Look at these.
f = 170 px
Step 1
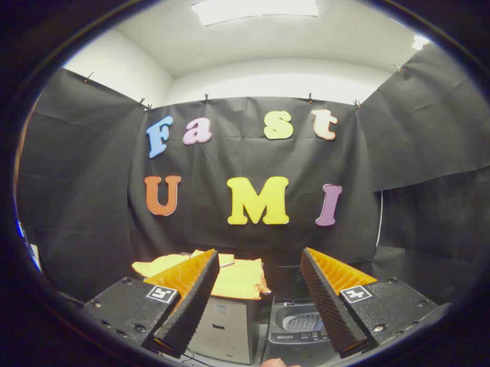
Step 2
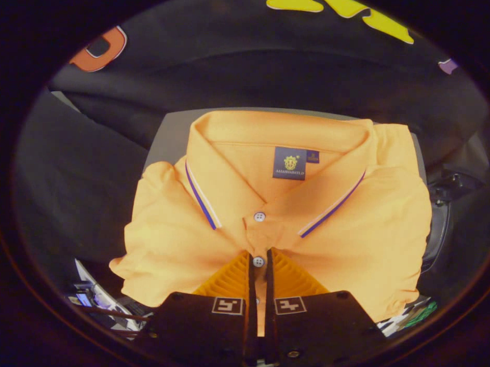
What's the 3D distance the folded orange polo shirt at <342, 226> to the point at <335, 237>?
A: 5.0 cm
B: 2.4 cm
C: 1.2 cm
C
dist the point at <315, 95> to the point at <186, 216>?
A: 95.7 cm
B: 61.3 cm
B
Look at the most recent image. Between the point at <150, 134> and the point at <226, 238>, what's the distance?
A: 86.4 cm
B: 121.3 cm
A
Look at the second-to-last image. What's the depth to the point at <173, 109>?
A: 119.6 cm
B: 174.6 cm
A
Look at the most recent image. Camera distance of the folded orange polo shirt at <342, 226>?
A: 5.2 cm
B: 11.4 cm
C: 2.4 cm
B
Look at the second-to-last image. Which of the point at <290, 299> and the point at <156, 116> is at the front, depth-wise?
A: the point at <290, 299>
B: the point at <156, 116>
A
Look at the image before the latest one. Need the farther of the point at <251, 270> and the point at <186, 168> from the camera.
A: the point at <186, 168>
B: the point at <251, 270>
A
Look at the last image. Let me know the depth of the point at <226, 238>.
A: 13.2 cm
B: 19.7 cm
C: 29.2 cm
A
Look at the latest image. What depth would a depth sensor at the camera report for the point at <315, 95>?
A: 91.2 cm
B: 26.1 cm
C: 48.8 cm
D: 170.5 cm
C
